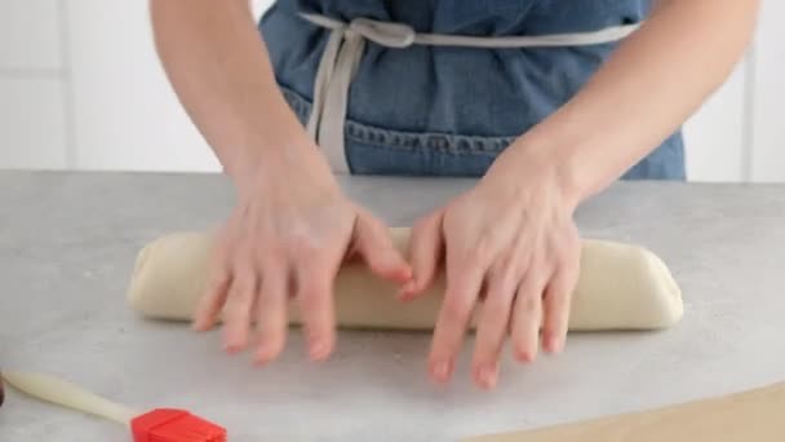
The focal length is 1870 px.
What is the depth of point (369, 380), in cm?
136.4
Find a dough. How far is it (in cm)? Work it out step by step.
Location: (376, 303)
Opposite edges: (132, 279), (678, 295)
Apparent span = sqrt((678 - 132)^2 + (295 - 279)^2) = 546 px
Real span ≈ 42.0 cm
Depth = focal length * real span / apparent span = 1870 * 42.0 / 546 = 143.8 cm
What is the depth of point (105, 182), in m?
1.826
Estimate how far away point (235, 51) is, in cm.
160.5
